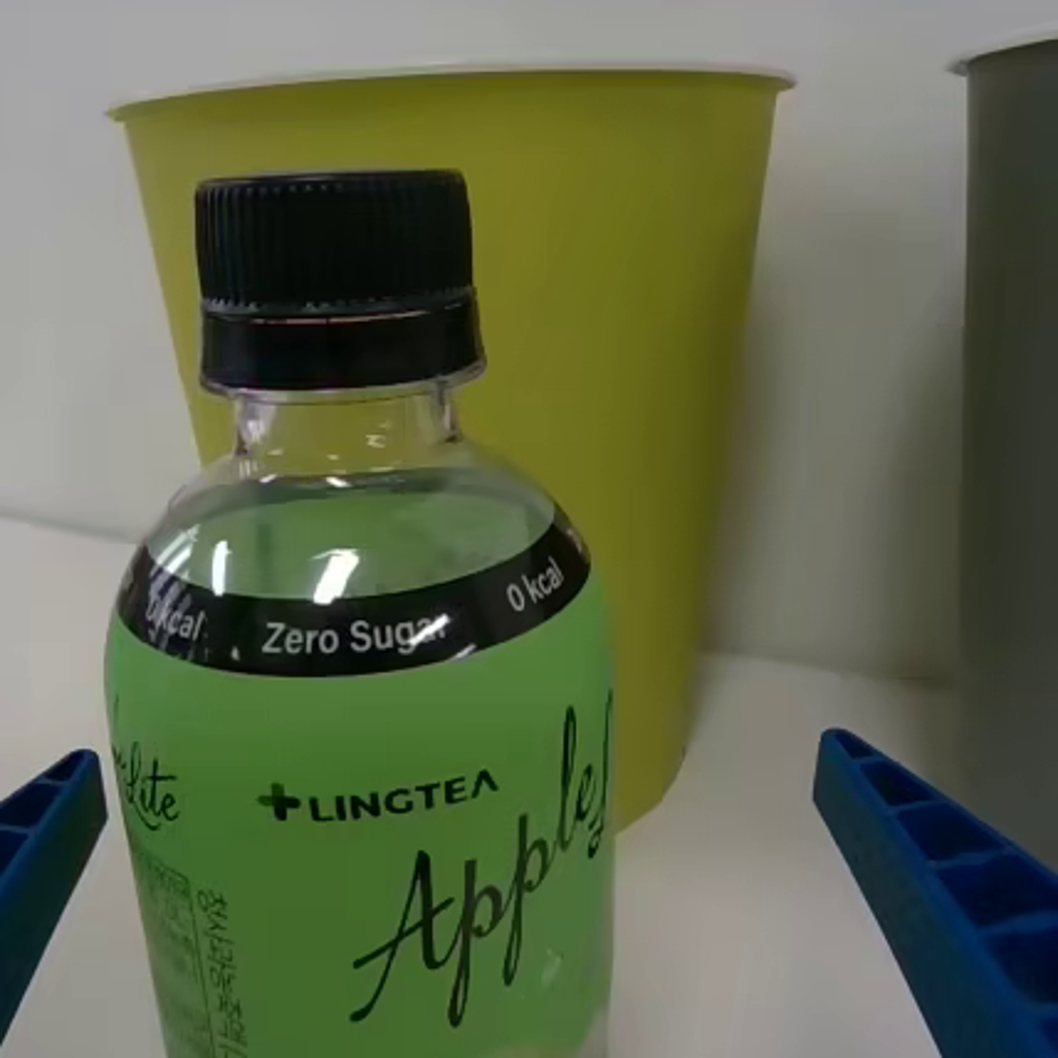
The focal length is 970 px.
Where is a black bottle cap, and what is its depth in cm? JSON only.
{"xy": [280, 278], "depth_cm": 9.6}
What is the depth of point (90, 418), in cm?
55.8
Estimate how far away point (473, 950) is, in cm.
10.4
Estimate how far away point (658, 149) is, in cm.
22.9
